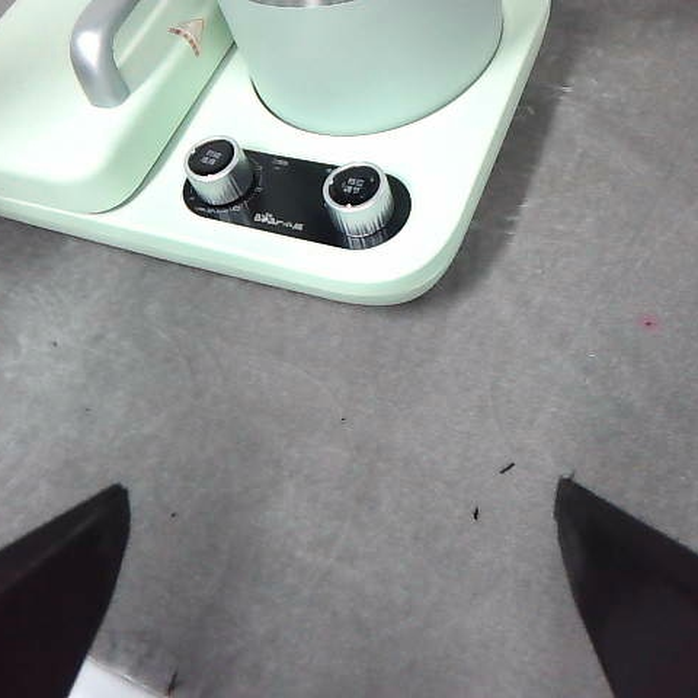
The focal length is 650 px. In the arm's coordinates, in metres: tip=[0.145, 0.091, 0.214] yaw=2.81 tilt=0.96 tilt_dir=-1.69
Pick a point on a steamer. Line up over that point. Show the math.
Steamer: at (359, 60)
Spot straight below the gripper: (467, 651)
Error right in the picture ≈ -0.017 m
Error up in the picture ≈ 0.253 m
Picture right, in the arm's axes = (cos(yaw), sin(yaw)) = (cos(2.81), sin(2.81)) = (-0.946, 0.326)
Picture up, in the arm's axes = (-sin(yaw), cos(yaw)) = (-0.326, -0.946)
Move = error right × picture right + error up × picture up = -0.017 × (-0.946, 0.326) + 0.253 × (-0.326, -0.946) = (-0.066, -0.245) m
New position = tip + move = (0.145, 0.091) + (-0.066, -0.245) = (0.079, -0.154) m
Length of the move = √((-0.066)² + (-0.245)²) = 0.254 m
Lined up to begin with (within 0.02 m)? 0.254 ≥ 0.02, so no
